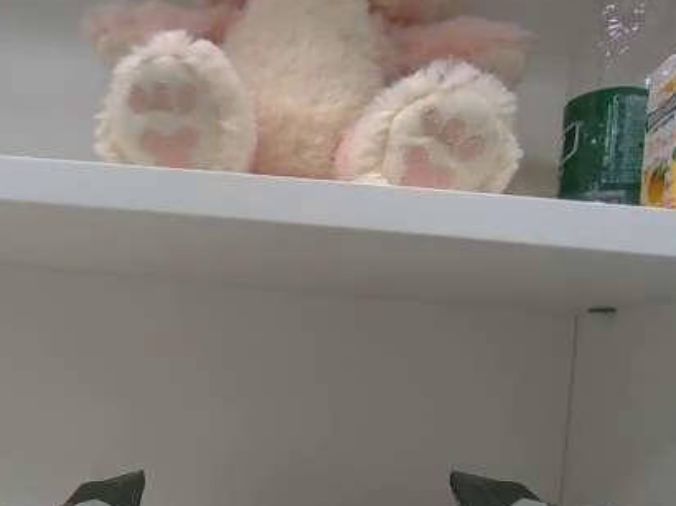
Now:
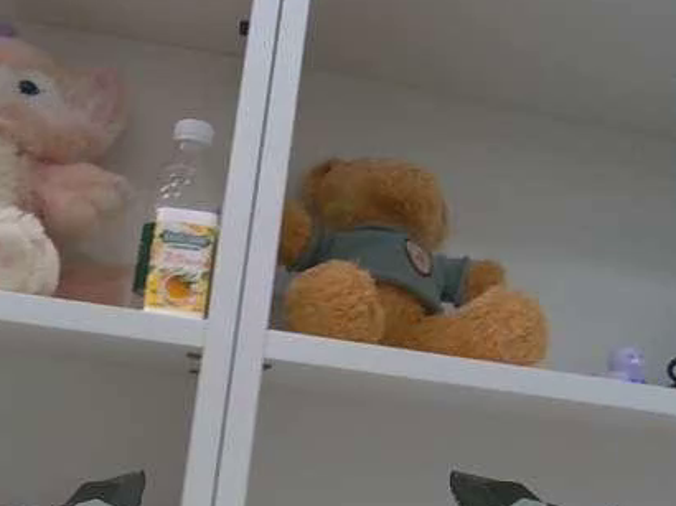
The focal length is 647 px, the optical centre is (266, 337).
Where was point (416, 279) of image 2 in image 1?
out of view
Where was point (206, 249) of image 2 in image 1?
out of view
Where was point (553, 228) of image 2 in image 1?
out of view
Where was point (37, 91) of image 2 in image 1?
out of view
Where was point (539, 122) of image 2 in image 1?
out of view
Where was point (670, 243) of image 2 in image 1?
out of view
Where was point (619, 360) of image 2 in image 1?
out of view
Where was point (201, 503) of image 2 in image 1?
out of view
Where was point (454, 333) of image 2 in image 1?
out of view
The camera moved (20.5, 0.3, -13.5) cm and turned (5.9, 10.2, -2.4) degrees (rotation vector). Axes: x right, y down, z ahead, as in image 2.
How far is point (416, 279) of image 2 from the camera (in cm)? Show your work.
Same point in image 1: out of view, so can't triangulate
Depth ≈ 53.7 cm
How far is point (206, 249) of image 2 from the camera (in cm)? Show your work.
Same point in image 1: out of view, so can't triangulate
Depth ≈ 43.9 cm
